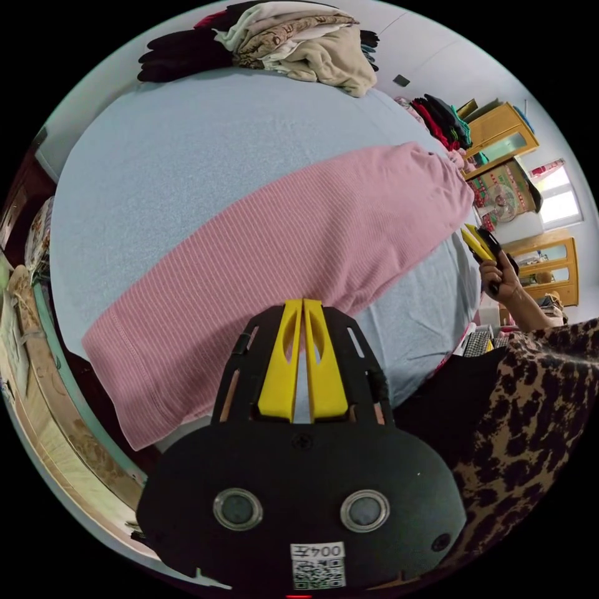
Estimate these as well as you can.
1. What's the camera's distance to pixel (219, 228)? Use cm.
16.0 centimeters
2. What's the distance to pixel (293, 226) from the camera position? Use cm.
18.2 centimeters
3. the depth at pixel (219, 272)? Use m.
0.157 meters
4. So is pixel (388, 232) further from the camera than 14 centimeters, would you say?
yes
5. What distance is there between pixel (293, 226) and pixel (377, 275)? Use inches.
4.9 inches
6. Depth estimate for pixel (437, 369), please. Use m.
0.268 meters
